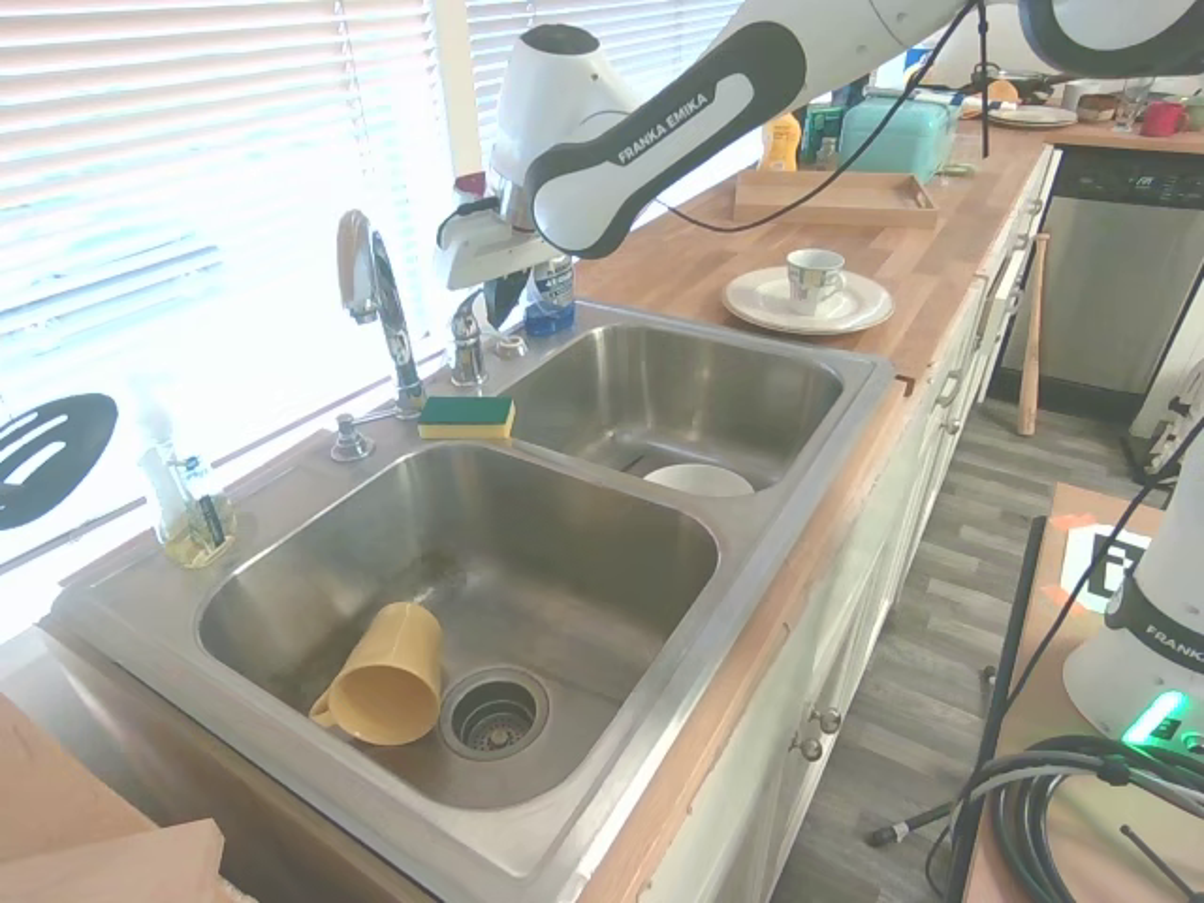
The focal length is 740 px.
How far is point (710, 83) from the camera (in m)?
0.531
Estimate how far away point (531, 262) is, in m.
0.832
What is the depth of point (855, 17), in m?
0.506
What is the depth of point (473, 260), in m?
0.765
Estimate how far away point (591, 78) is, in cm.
64.6
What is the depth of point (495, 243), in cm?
77.3
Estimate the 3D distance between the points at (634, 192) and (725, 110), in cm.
9.3
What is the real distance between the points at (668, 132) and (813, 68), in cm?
10.9
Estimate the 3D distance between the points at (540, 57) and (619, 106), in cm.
7.8
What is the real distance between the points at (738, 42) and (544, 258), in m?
0.370
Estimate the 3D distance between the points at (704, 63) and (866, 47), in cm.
11.3
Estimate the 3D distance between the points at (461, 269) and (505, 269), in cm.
6.2
